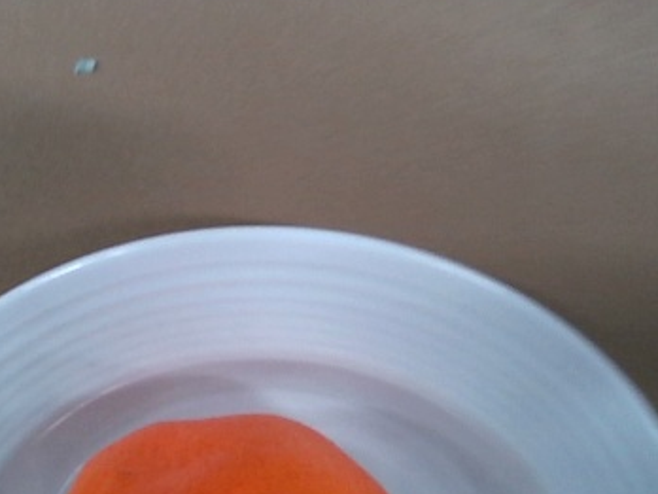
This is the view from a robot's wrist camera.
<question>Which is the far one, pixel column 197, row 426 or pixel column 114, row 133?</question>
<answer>pixel column 114, row 133</answer>
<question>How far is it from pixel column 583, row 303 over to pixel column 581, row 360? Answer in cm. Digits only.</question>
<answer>2.2</answer>
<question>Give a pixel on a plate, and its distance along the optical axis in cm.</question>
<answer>column 284, row 299, 16.5cm</answer>
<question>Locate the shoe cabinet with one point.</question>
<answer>Not in view</answer>
